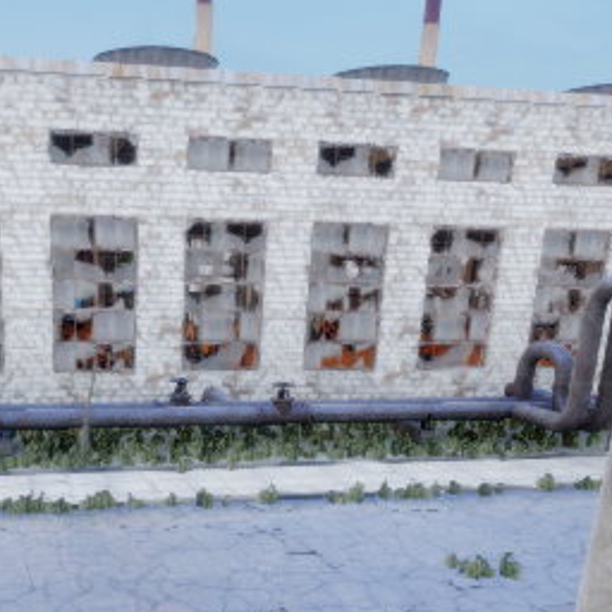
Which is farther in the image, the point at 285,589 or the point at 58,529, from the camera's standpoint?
the point at 58,529

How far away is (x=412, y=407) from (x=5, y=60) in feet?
53.8

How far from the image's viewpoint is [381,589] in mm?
13172

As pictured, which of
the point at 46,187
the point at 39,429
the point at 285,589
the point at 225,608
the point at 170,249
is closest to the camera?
the point at 225,608

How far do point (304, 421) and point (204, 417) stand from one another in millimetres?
3239

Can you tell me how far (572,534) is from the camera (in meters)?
17.2

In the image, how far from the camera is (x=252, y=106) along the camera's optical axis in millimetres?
27385

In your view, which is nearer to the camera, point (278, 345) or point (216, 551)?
point (216, 551)

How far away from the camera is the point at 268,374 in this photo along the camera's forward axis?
28155 millimetres

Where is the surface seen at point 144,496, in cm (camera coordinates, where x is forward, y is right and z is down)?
(1765, -382, 448)

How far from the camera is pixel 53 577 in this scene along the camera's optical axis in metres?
12.3

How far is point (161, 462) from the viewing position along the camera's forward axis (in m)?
20.5

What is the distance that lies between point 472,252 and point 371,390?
23.1 metres

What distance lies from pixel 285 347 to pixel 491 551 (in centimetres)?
1385

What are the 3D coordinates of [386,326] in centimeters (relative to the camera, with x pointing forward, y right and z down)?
(2973, 276, 91)

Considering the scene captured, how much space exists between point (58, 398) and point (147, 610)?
15.3m

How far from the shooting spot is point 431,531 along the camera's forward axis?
16.6m

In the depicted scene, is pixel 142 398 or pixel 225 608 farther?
pixel 142 398

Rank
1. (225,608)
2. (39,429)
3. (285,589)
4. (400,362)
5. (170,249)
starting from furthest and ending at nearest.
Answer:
(400,362) → (170,249) → (39,429) → (285,589) → (225,608)

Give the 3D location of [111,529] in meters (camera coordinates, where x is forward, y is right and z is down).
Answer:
(15.08, -4.01, 4.58)

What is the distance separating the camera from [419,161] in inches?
1170

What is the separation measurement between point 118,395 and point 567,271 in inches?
2379

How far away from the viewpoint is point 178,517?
16.2 m
